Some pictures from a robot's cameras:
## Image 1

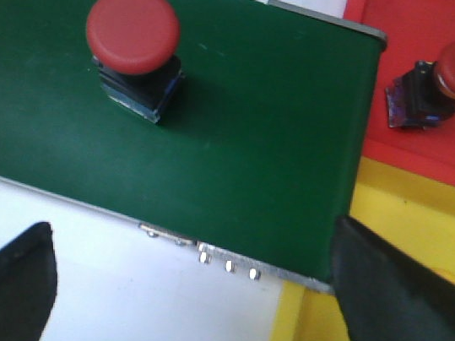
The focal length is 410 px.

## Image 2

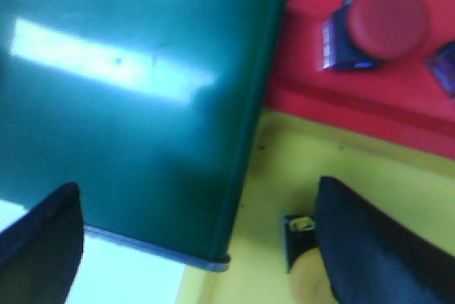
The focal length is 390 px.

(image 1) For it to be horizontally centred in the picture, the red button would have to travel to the right.
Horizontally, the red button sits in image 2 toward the right.
